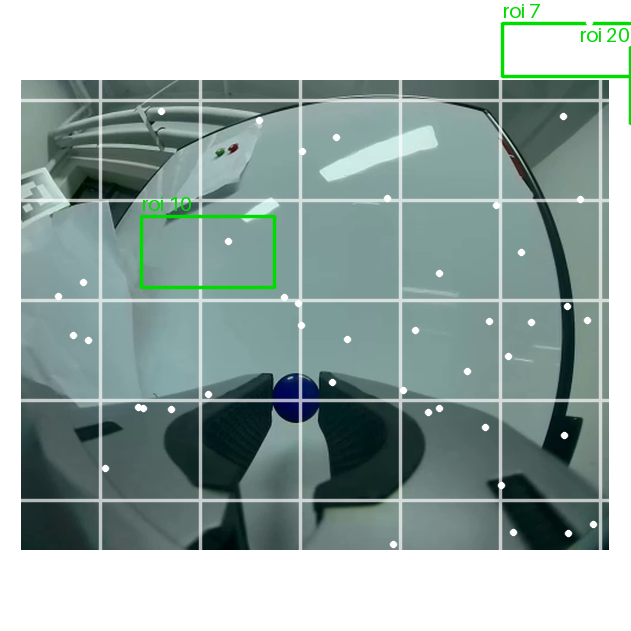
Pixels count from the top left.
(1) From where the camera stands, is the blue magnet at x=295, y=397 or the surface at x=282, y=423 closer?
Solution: the blue magnet at x=295, y=397
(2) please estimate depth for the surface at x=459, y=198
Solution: about 5.6 inches
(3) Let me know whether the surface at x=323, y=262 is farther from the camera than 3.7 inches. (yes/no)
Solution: yes
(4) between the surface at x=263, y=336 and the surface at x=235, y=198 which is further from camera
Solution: the surface at x=235, y=198
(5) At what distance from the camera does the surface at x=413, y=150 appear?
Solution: about 6.7 inches
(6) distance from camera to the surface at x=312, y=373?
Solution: about 5.4 inches
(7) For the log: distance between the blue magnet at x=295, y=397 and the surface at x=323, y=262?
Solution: about 4.4 inches
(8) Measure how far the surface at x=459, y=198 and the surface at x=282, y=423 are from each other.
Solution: about 10.9 inches
